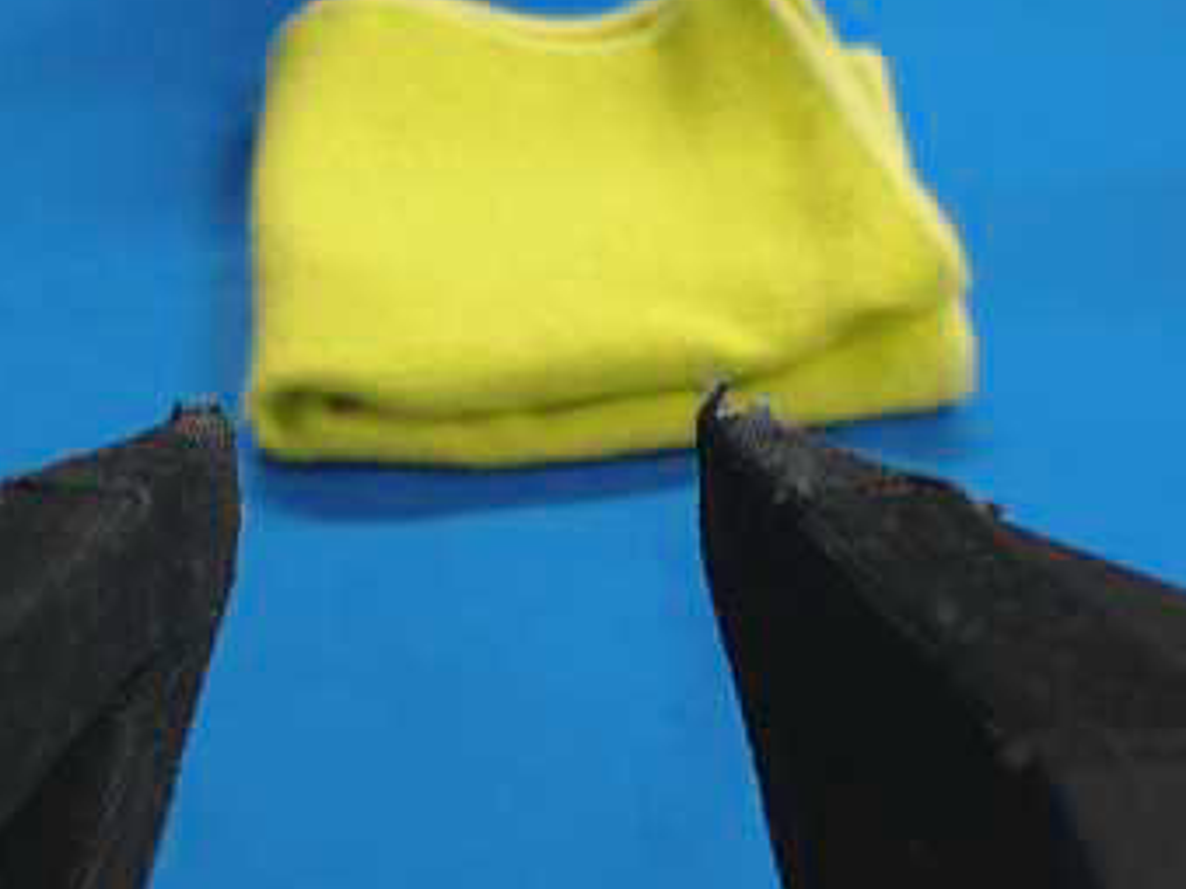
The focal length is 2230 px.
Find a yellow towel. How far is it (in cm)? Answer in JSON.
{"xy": [579, 222], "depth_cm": 48.5}
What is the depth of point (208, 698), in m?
0.414
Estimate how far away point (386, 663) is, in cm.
41.9
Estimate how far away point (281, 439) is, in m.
0.453
